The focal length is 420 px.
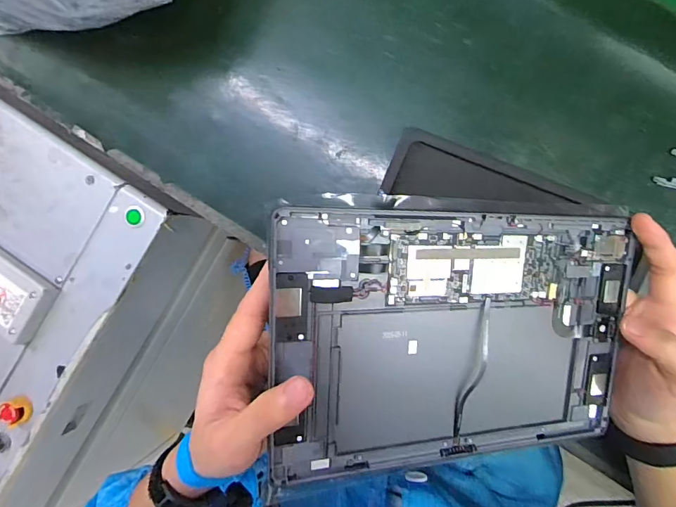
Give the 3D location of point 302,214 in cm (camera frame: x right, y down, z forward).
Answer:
(-1.9, -2.1, 23.6)

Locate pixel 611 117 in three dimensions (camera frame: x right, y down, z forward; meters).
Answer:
(0.256, -0.127, 0.378)

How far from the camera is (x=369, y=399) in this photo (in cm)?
27.1

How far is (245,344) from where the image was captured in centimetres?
25.1

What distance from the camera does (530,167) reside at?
1.307 ft

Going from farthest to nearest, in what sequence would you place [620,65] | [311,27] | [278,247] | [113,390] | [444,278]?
[113,390] > [311,27] > [620,65] > [444,278] > [278,247]

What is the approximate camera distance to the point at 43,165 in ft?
1.74

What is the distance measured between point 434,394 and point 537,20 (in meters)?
0.35

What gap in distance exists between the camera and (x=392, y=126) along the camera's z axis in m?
0.41

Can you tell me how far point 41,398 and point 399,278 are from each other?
0.50m

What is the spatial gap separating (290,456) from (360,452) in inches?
1.79

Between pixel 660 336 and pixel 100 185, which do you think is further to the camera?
pixel 100 185

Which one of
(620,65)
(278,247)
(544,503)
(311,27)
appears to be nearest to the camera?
(278,247)

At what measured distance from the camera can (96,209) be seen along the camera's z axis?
0.52 meters

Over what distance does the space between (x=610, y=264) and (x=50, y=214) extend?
58.5 centimetres

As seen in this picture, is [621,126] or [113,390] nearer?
[621,126]

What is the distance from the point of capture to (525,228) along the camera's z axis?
0.27 meters

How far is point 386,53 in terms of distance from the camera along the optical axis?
1.369 ft

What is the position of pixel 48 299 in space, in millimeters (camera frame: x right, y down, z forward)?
(-334, 54, 518)

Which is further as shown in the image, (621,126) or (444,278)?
(621,126)

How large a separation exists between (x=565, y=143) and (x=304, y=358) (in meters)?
0.32

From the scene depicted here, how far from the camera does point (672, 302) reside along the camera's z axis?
0.946 feet

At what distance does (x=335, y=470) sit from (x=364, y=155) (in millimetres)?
278
